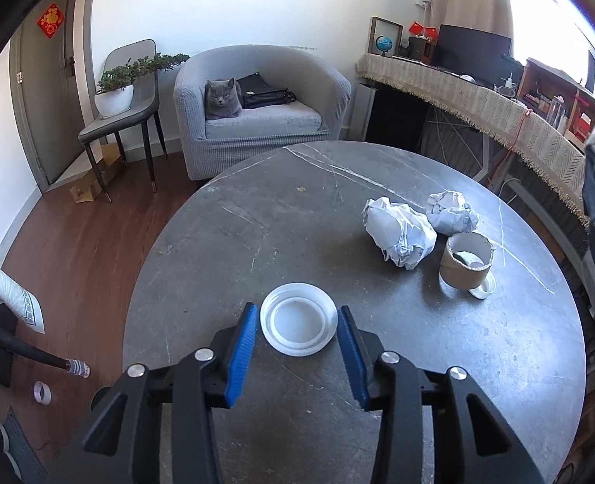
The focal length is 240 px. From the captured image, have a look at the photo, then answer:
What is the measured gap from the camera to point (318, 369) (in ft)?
0.357

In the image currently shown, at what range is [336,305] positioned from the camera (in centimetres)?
13.7

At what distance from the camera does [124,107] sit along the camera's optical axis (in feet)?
2.672

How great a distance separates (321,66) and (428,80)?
0.513 m

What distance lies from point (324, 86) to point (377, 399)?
3.465 feet

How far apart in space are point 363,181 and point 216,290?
0.596 ft

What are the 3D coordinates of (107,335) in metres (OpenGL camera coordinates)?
(-0.618, -0.295, -0.542)

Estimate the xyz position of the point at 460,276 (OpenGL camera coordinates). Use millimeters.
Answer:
(114, -23, -137)

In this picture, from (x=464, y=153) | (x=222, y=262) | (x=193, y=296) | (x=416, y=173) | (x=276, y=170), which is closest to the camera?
(x=193, y=296)

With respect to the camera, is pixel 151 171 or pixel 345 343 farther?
pixel 151 171

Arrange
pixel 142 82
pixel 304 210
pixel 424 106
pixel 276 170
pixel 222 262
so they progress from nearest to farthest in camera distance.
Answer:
pixel 222 262, pixel 304 210, pixel 276 170, pixel 142 82, pixel 424 106

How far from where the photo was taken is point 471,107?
0.641 meters

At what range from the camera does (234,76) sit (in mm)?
1030

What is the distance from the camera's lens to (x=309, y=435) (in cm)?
8.4

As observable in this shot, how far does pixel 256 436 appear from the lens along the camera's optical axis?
0.082 metres

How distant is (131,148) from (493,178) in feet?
7.005

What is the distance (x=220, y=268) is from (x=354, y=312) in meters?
0.088

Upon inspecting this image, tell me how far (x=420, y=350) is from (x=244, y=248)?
5.21 inches

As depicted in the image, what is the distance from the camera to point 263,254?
0.159 metres

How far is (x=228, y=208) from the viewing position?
0.621 feet

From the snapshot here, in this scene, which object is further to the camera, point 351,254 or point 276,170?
point 276,170

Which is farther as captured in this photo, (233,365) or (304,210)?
(304,210)

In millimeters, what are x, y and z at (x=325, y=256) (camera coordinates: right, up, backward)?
(19, -10, -163)
